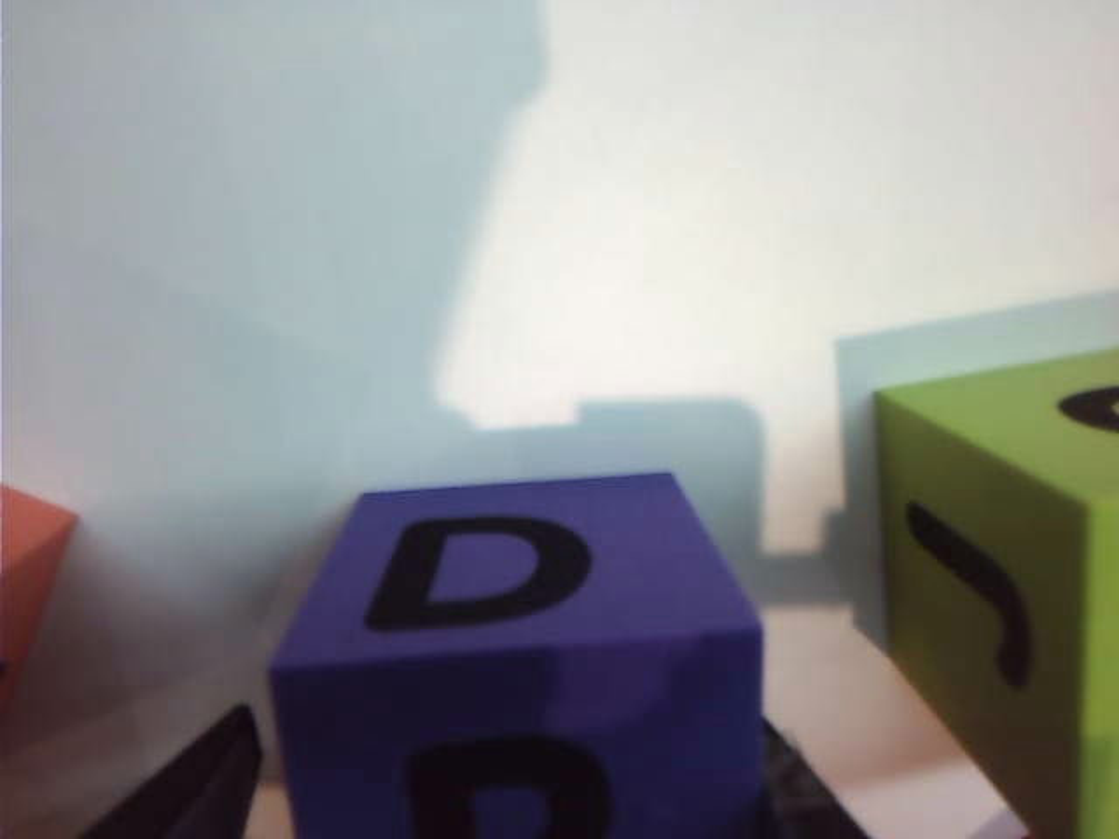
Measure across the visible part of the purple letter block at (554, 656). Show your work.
Real size ≈ 5.0 cm
Endpoints: (277, 656), (761, 656)
Size in pixels = 761 - 277 = 484 px
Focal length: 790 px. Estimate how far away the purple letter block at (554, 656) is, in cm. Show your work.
Distance from the camera = focal length · real size / size in pixels = 790 · 5.0 / 484 = 8.2 cm
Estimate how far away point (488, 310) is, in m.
0.120
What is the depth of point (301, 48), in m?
0.108
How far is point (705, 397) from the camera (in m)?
0.127
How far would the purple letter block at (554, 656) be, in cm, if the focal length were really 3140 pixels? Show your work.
Distance from the camera = focal length · real size / size in pixels = 3140 · 5.0 / 484 = 32.4 cm
